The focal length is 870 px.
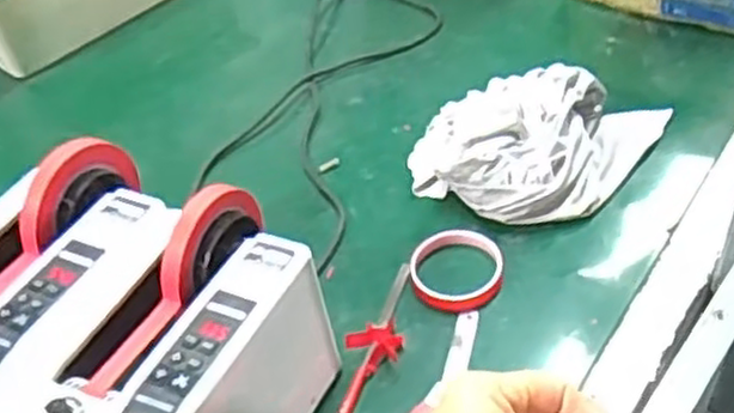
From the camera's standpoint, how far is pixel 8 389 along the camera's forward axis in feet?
1.957

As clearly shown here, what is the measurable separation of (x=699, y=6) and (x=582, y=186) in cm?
33.1

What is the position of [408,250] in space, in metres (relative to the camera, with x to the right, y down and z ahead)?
(0.040, 0.043, 0.834)

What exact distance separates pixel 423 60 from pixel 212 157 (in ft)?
0.884

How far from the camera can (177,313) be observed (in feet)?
2.106

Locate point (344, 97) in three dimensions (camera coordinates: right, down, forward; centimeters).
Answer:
(-2.3, -12.2, 100.6)

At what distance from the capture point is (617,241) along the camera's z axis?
0.799 metres

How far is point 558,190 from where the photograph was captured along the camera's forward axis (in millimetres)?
809

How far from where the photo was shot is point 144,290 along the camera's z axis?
2.156ft

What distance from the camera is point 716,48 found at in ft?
3.328

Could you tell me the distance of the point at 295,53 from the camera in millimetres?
1083

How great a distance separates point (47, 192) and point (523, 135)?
0.424 metres

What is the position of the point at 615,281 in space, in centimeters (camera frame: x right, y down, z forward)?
(22.4, 6.8, 76.8)

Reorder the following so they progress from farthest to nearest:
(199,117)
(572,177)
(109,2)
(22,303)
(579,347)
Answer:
1. (109,2)
2. (199,117)
3. (572,177)
4. (579,347)
5. (22,303)

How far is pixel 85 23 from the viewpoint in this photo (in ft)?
3.735

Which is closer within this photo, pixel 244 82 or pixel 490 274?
pixel 490 274

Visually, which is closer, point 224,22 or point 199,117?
point 199,117

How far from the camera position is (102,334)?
2.079 feet

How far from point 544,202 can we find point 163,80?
20.19 inches

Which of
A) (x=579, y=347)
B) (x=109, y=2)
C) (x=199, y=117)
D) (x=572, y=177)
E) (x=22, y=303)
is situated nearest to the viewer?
(x=22, y=303)

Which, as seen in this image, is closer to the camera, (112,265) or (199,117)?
(112,265)

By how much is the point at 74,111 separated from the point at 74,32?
12.1 cm

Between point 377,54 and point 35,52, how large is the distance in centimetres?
40.9
